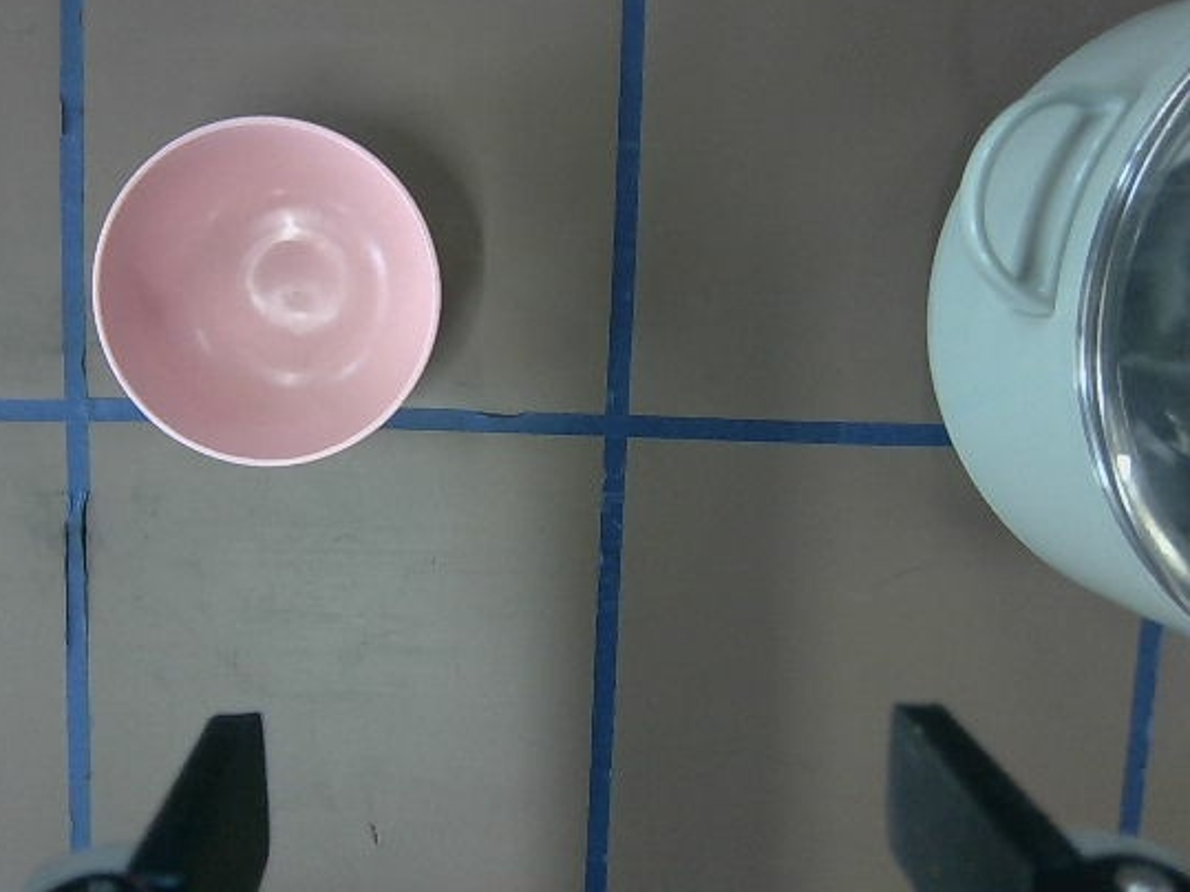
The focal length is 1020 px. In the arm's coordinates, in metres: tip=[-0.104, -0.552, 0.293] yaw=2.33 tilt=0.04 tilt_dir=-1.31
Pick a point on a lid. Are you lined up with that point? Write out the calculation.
Lid: pixel (1118, 360)
Spot straight below the gripper: (543, 440)
Gap right in the image: about 0.179 m
Gap up in the image: about 0.044 m
Image right, in the arm's axes = (cos(yaw), sin(yaw)) = (cos(2.33), sin(2.33)) = (-0.688, 0.725)
Image up, in the arm's axes = (-sin(yaw), cos(yaw)) = (-0.725, -0.688)
Move = gap right * image right + gap up * image up = 0.179 * (-0.688, 0.725) + 0.044 * (-0.725, -0.688) = (-0.155, 0.100) m
Target = tip + move = (-0.104, -0.552) + (-0.155, 0.100) = (-0.259, -0.452) m
Distance to move = sqrt((-0.155)^2 + 0.100^2) = 0.184 m
Lined up (within 0.02 m)? 0.184 >= 0.02, so no
